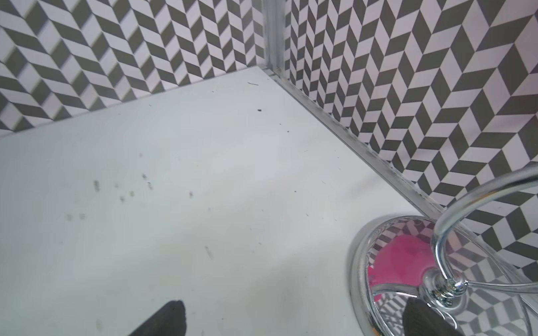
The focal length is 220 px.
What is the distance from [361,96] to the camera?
40.3cm

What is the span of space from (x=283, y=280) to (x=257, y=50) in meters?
0.519

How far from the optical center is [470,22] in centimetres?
23.9

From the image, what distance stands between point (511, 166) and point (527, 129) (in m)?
0.042

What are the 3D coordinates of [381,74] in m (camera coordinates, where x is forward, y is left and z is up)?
(0.358, -0.178, 0.137)

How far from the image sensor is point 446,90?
281 millimetres

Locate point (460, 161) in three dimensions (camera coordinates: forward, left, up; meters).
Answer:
(0.290, -0.253, 0.007)

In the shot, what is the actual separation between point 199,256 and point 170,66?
0.400 metres

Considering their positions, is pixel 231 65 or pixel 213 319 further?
pixel 231 65

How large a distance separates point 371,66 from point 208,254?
1.183 ft

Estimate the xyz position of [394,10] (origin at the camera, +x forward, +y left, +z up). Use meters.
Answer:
(0.309, -0.168, 0.196)

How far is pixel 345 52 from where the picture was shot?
1.337 ft

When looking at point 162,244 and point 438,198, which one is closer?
point 162,244

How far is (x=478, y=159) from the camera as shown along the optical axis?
0.894 ft

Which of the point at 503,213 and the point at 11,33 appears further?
the point at 11,33

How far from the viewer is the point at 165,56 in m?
0.470

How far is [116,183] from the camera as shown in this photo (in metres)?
0.315

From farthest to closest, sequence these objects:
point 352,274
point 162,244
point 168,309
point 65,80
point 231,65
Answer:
point 231,65 → point 65,80 → point 162,244 → point 352,274 → point 168,309

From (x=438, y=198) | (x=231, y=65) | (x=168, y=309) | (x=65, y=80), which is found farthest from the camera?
(x=231, y=65)

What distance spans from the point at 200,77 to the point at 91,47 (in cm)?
19.6

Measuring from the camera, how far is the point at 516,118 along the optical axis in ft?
0.750

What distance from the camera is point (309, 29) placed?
1.511 feet

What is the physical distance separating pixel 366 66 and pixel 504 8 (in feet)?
0.567
